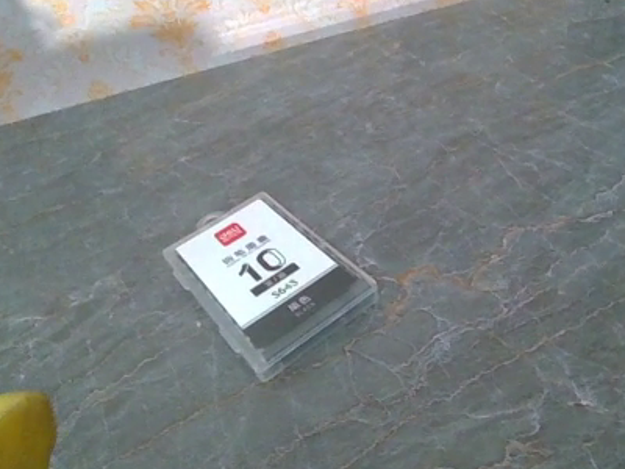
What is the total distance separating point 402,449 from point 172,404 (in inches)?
3.42

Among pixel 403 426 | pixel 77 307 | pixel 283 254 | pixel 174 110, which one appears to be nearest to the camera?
pixel 403 426

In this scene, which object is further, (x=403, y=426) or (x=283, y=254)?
(x=283, y=254)

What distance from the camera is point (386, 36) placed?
42.6 centimetres

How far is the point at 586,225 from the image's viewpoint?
245 millimetres

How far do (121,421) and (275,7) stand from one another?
1.109 ft

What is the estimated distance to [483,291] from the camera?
0.764 feet

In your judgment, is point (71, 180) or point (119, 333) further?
point (71, 180)

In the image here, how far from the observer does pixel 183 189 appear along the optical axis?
0.336 meters

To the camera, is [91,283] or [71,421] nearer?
[71,421]

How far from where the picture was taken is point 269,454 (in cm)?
20.5

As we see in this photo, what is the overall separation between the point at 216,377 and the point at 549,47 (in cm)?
28.1

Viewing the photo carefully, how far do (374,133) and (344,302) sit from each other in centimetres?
13.1

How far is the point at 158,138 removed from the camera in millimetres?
388

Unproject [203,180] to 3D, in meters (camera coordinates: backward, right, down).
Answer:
(-0.339, -0.059, -0.030)

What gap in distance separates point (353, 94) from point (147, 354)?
0.666 feet

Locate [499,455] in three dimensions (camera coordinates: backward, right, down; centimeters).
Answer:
(-18.4, 5.7, 6.7)

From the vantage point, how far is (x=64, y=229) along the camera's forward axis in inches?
13.17

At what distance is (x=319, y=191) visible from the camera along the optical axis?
1.005 feet

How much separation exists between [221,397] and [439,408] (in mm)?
79

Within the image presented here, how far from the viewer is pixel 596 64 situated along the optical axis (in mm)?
335

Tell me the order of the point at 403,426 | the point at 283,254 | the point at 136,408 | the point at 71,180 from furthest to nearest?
1. the point at 71,180
2. the point at 283,254
3. the point at 136,408
4. the point at 403,426

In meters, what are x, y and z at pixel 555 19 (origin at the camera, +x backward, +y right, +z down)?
(-0.390, 0.163, -0.144)
